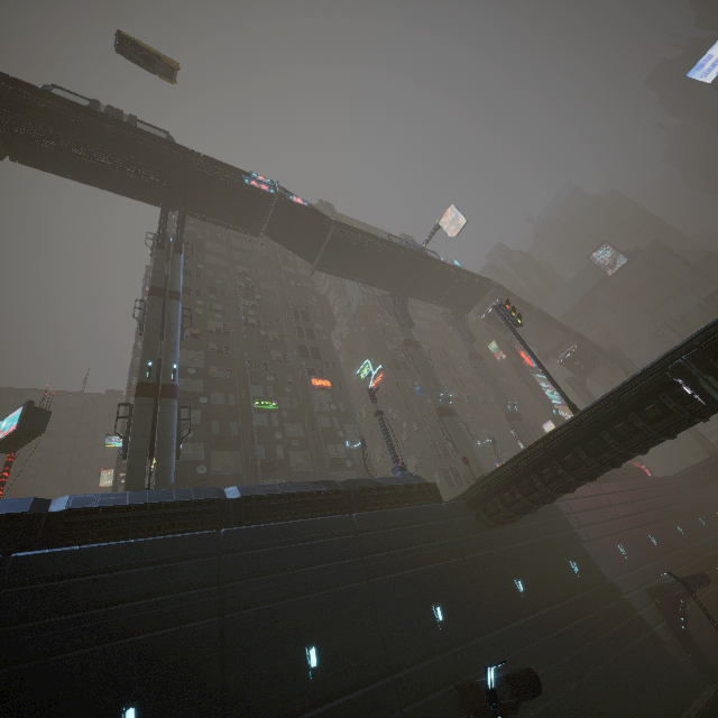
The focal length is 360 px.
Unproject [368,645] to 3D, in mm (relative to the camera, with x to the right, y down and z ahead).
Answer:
(366, 10997, 13773)

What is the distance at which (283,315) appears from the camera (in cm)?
4319

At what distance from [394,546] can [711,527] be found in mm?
38599

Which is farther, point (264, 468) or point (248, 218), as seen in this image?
point (248, 218)

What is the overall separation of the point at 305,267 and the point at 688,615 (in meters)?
52.2

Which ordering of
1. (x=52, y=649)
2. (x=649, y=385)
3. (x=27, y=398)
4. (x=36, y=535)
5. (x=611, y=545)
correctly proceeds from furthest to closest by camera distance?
1. (x=27, y=398)
2. (x=611, y=545)
3. (x=649, y=385)
4. (x=36, y=535)
5. (x=52, y=649)

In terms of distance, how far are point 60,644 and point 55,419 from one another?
75817 millimetres

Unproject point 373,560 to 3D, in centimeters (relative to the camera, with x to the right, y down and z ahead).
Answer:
(62, 893, 1592)

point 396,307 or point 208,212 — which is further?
point 396,307

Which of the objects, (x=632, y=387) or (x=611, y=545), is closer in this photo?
(x=632, y=387)

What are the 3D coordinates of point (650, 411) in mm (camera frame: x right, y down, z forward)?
(11683, 2093, 14406)

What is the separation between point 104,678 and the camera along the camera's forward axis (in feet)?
32.5

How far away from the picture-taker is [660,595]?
2295cm

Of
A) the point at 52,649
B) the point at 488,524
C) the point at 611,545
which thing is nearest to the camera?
the point at 52,649

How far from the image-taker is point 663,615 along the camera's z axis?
22656mm

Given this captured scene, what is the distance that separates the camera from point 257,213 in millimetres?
35625

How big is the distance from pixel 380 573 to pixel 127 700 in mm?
9370

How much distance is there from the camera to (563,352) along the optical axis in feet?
176

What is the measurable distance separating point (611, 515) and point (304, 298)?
1465 inches

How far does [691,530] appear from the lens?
1297 inches

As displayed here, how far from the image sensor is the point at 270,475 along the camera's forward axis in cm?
2708

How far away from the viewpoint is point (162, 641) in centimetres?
1094

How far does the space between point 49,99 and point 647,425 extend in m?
40.9
